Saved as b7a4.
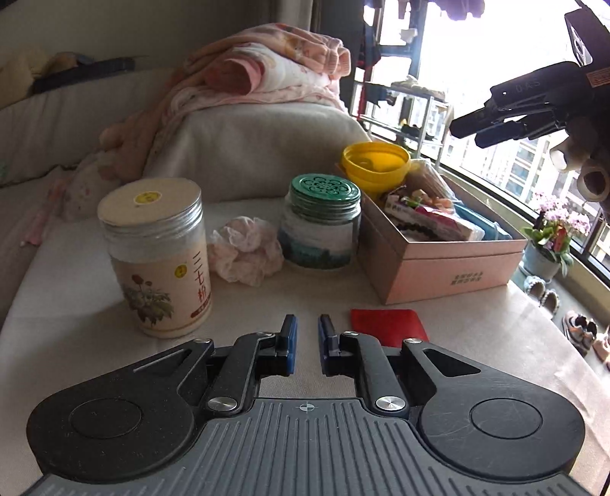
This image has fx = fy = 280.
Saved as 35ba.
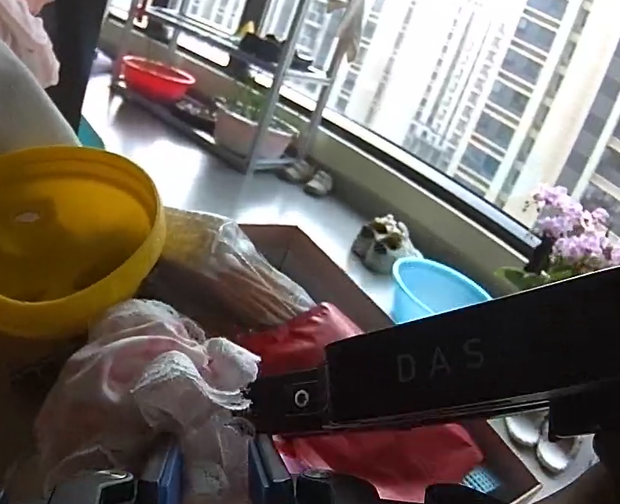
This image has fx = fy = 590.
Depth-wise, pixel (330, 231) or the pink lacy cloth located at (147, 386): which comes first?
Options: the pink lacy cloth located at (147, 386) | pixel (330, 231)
the pink lacy cloth located at (147, 386)
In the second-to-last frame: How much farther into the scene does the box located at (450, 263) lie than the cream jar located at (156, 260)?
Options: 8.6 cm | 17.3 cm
8.6 cm
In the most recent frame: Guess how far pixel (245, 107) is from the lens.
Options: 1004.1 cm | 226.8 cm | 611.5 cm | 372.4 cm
226.8 cm
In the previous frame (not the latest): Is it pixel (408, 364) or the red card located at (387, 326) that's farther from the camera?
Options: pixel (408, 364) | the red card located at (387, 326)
the red card located at (387, 326)
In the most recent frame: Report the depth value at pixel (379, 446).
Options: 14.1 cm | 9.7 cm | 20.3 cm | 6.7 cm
20.3 cm
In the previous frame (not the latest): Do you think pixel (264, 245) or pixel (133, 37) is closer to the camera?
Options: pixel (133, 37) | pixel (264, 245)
pixel (264, 245)
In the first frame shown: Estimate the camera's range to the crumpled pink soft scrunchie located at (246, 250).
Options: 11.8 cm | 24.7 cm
24.7 cm
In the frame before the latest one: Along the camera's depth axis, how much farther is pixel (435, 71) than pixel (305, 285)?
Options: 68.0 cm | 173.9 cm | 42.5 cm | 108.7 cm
173.9 cm
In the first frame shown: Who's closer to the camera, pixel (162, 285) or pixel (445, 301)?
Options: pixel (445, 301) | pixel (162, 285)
pixel (162, 285)
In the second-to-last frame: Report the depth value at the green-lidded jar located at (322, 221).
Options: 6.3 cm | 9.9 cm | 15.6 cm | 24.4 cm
24.4 cm
